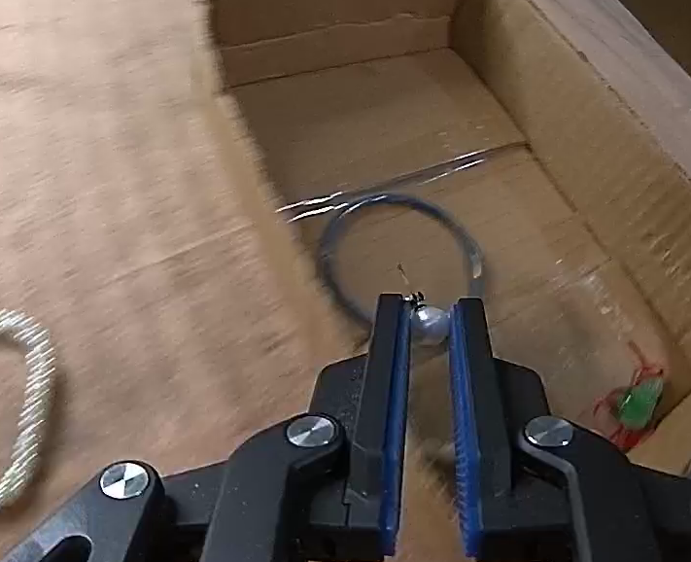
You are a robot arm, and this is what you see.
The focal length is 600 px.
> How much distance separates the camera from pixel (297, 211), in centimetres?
around 26.4 cm
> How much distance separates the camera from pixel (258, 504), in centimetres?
around 7.4 cm
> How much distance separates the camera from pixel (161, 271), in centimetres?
around 24.5 cm
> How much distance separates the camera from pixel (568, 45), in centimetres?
around 27.1 cm
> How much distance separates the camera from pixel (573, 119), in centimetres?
around 28.2 cm
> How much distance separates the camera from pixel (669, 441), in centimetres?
around 21.5 cm
